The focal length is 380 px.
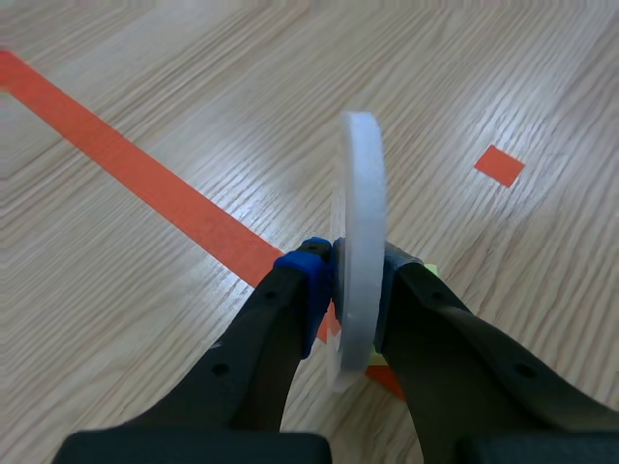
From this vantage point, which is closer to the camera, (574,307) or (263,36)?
(574,307)

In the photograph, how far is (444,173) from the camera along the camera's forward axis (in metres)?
0.18

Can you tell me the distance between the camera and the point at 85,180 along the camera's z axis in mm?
184

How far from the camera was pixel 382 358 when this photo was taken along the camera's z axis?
14.3 cm

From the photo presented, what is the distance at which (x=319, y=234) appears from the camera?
168 mm

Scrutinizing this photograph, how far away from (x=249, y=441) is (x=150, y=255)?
5.13 inches

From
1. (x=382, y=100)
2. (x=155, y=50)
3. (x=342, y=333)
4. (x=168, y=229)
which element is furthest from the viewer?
(x=155, y=50)

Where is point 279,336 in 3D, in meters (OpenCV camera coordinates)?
(-0.009, 0.026, 0.101)

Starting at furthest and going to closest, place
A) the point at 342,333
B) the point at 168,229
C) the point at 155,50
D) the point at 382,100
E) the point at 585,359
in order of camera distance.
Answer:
the point at 155,50, the point at 382,100, the point at 168,229, the point at 585,359, the point at 342,333

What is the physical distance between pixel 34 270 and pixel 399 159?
17.3 cm

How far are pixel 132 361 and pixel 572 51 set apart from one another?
28.2cm

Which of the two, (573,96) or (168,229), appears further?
(573,96)

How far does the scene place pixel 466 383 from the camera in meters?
0.09

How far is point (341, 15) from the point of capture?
237 mm

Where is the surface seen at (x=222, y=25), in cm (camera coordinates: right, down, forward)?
(-5.6, -13.4, 23.5)

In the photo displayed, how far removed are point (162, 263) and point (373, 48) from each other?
0.558 ft

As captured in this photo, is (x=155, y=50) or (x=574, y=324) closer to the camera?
(x=574, y=324)

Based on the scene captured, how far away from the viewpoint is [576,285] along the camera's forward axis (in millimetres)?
157

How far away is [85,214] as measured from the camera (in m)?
0.17

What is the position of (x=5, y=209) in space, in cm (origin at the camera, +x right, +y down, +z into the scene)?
(-14.5, -1.4, 17.7)

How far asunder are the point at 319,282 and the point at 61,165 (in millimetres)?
148

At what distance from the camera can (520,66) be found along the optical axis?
21.6 cm
